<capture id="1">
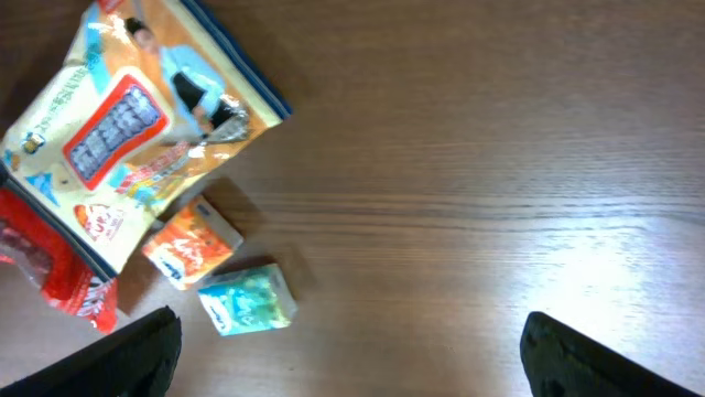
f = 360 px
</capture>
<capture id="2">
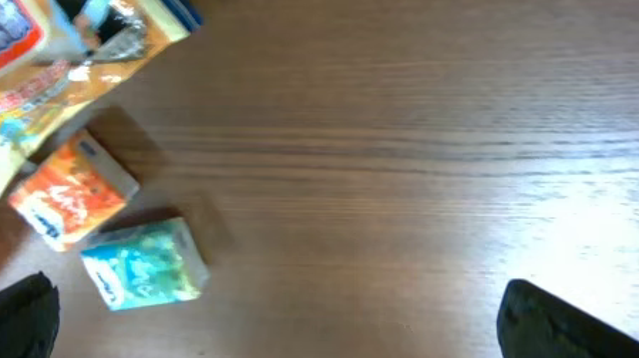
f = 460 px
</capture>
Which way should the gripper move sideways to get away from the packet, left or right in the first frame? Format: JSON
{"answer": "right"}

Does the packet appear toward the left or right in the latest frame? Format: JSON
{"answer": "left"}

